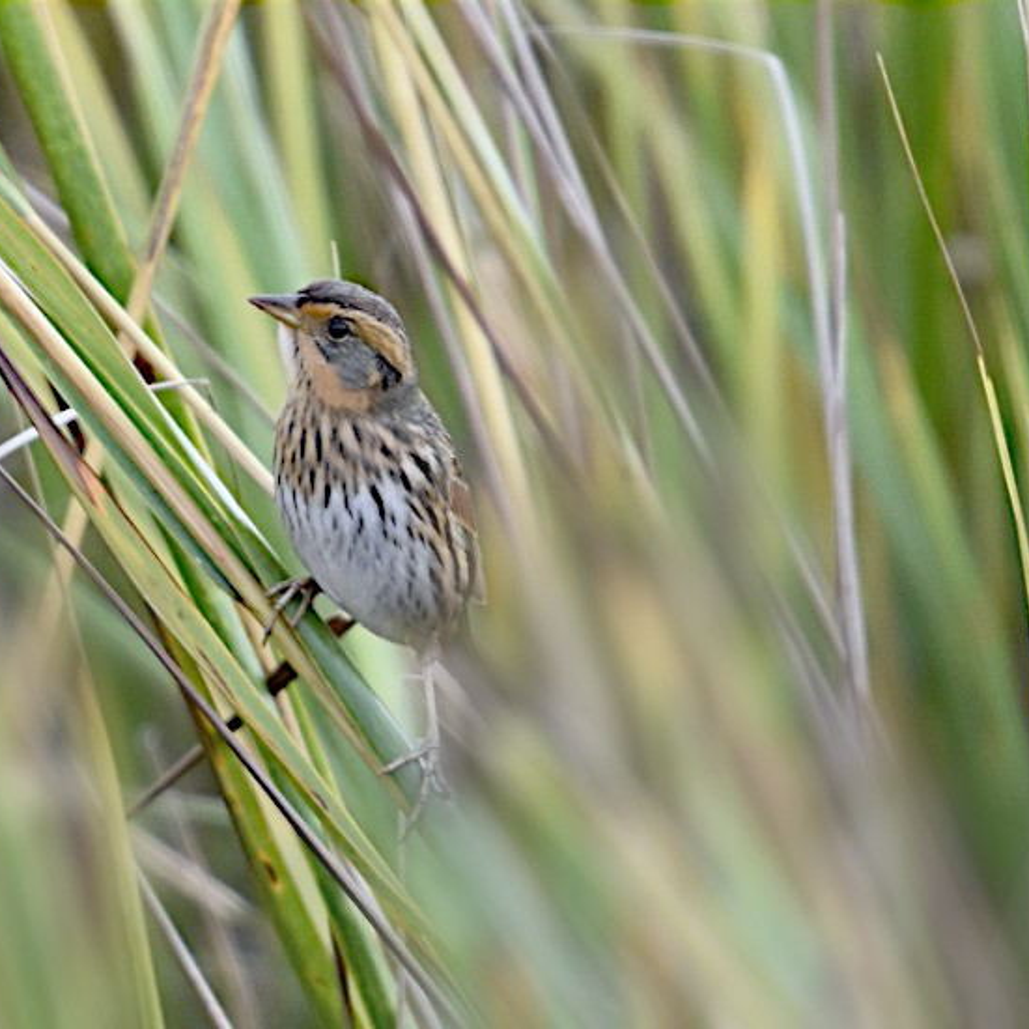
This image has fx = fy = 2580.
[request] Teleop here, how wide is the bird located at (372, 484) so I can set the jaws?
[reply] Roughly 3.2 centimeters
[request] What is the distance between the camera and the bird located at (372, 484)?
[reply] Roughly 44.6 centimeters
